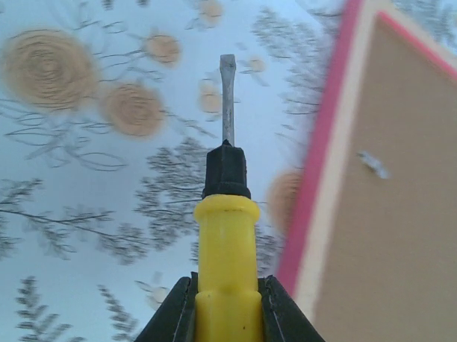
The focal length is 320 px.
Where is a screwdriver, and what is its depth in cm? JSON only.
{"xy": [230, 334], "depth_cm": 7.1}
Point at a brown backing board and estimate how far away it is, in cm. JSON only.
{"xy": [428, 294], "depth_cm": 22.2}
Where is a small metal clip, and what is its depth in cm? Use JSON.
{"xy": [372, 163], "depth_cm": 22.0}
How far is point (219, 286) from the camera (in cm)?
7.8
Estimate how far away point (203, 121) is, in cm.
17.5
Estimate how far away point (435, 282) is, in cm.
22.7
